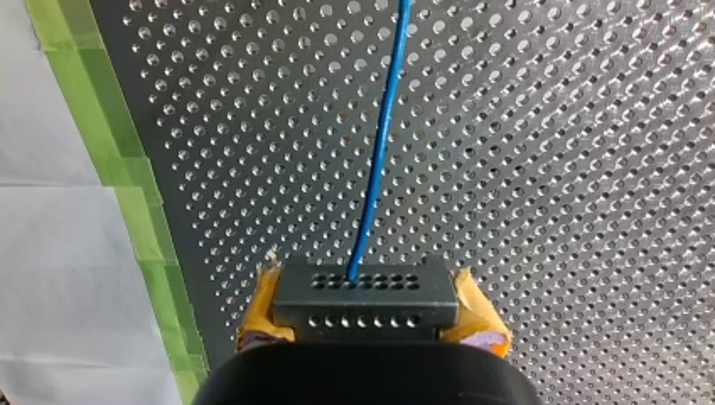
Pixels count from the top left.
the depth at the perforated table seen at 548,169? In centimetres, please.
41.9 centimetres.
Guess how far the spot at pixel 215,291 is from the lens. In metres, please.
0.511 metres.
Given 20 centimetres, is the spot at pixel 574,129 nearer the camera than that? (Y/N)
N.
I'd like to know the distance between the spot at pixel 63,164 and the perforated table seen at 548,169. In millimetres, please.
418 millimetres.
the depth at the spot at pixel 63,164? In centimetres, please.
45.0 centimetres.
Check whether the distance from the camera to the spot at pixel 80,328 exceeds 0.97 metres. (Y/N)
N.
